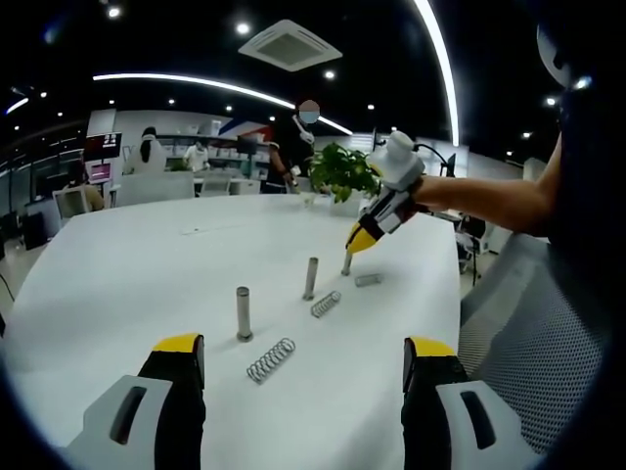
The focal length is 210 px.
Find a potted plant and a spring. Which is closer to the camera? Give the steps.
Potted plant: at (339, 170), depth: about 82.6 cm
Spring: at (259, 371), depth: about 14.8 cm
Depths: 14.8 < 82.6
Closer: spring
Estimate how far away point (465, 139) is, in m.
3.39
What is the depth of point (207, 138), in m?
4.03
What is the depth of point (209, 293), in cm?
24.9
